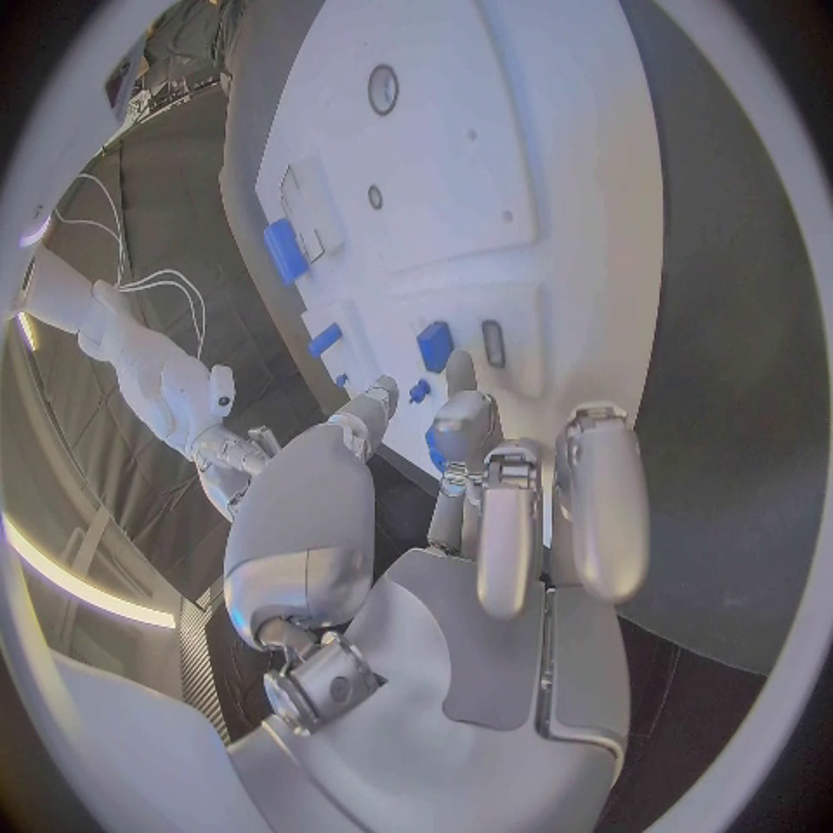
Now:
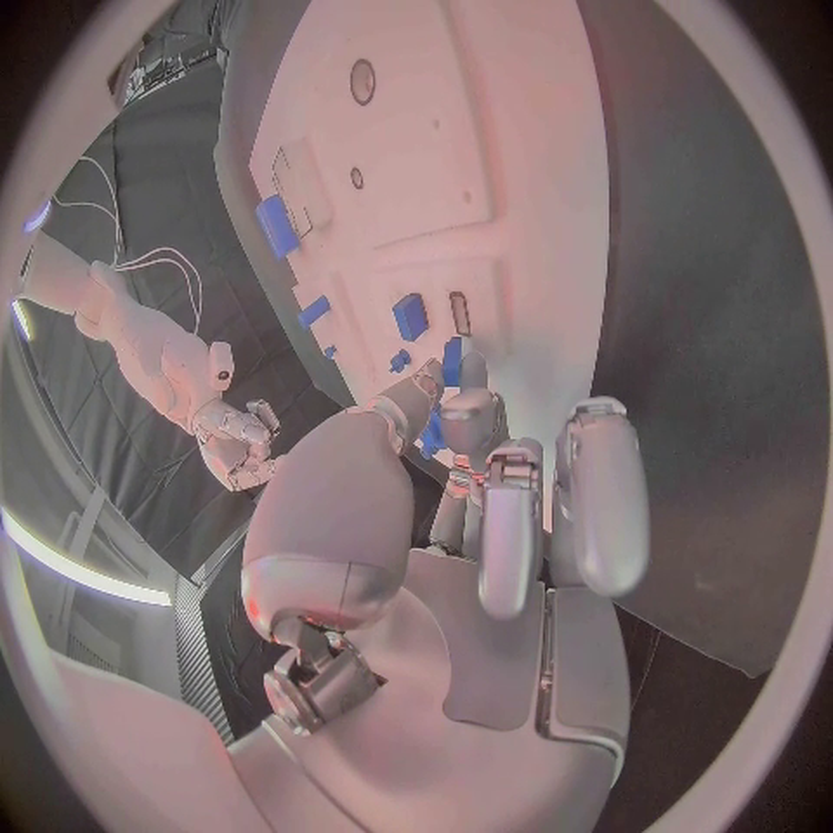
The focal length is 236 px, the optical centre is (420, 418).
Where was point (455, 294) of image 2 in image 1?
[488, 323]
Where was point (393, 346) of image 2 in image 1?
[411, 376]
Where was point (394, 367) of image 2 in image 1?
[414, 397]
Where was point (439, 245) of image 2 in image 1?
[470, 270]
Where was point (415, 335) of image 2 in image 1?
[441, 366]
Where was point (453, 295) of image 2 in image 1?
[486, 324]
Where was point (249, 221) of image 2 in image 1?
[255, 246]
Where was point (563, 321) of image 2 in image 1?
[608, 353]
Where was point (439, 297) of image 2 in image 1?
[469, 326]
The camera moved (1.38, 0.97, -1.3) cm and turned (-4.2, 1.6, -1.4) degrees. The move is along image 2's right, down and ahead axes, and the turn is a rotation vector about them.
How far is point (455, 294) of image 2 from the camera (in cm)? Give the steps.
Same point in image 1: (488, 323)
Lens distortion: too large to triangulate
Estimated depth ≈ 12.9 cm
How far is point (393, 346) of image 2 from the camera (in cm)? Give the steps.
Same point in image 1: (411, 376)
Lens distortion: too large to triangulate
Estimated depth ≈ 22.9 cm
